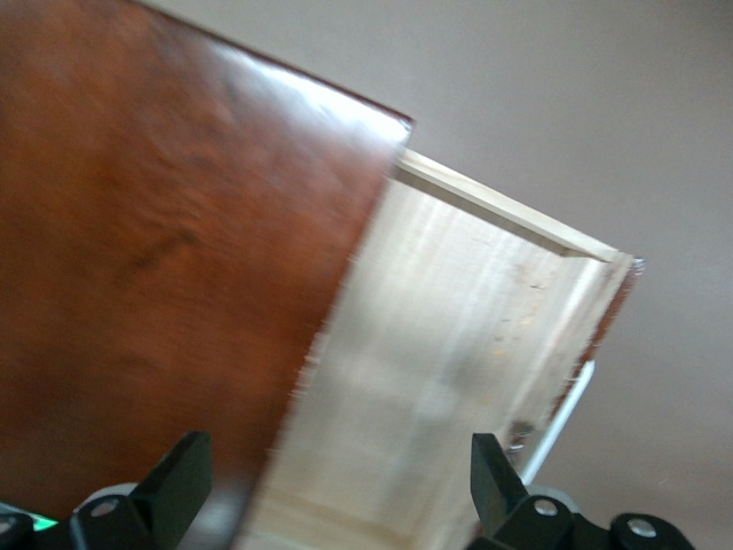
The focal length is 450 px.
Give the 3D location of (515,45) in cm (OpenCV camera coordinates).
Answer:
(14.5, -23.4, 43.9)

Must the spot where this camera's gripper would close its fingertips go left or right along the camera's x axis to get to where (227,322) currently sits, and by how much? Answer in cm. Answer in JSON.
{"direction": "left", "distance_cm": 8.0}

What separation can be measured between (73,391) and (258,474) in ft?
0.444

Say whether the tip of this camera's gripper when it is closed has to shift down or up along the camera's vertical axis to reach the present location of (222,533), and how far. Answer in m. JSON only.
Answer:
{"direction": "down", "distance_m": 0.116}

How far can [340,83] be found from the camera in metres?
0.452

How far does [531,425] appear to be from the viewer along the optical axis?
329 millimetres

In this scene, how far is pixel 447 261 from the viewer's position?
0.365 meters

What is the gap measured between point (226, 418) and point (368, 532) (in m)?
0.197

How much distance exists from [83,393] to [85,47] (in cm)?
21.6

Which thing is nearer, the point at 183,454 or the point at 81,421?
the point at 183,454

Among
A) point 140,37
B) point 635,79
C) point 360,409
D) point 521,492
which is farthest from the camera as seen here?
point 635,79

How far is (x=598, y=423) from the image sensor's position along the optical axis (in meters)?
0.508

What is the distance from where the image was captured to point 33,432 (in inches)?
11.82

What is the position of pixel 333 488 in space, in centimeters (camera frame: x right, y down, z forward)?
(-3.3, 19.1, 40.5)

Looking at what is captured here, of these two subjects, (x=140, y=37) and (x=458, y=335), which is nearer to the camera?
(x=140, y=37)

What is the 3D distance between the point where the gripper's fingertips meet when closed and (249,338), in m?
0.138

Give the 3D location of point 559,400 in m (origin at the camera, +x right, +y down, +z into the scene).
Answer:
(0.137, 0.087, 0.319)

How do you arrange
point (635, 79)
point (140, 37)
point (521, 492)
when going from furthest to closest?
point (635, 79)
point (140, 37)
point (521, 492)

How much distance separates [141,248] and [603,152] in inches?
17.23

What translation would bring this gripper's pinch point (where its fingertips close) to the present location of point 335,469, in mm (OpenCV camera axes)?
(-21, 109, 237)

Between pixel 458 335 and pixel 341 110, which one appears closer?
pixel 341 110

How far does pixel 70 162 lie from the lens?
0.871 ft

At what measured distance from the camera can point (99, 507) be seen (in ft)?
0.345

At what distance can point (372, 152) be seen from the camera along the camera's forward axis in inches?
10.24

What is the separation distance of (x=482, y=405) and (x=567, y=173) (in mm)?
255

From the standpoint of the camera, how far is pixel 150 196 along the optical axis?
0.268m

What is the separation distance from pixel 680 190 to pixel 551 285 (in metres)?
0.224
